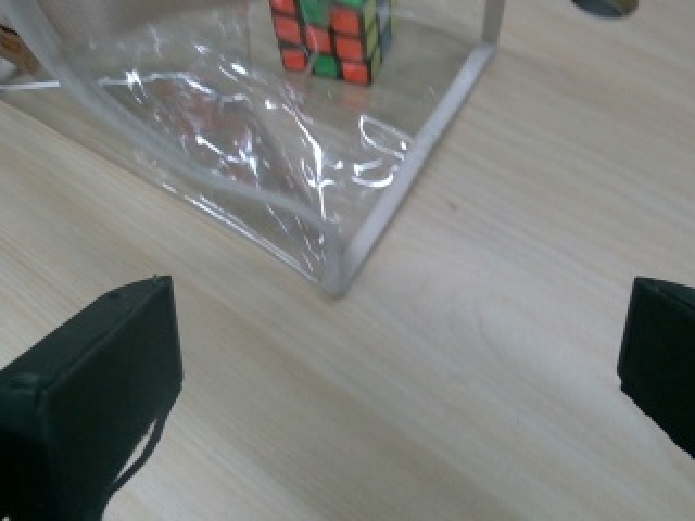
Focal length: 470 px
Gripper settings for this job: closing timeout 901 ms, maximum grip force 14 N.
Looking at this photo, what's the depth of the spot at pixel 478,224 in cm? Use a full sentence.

The estimated depth of the spot at pixel 478,224 from the camera is 24.2 cm.

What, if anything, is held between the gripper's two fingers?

Nothing is held between the gripper's fingers.

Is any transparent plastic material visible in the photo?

Yes, it is.

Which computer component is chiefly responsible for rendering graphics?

The graphics processing unit (GPU)

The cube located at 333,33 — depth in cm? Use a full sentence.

The camera depth at the cube located at 333,33 is 26.2 cm.

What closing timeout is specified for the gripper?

901 ms

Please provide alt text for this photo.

Two black gripper fingers are open above a pale wood-grain surface, near a clear plastic bag with a puzzle cube.

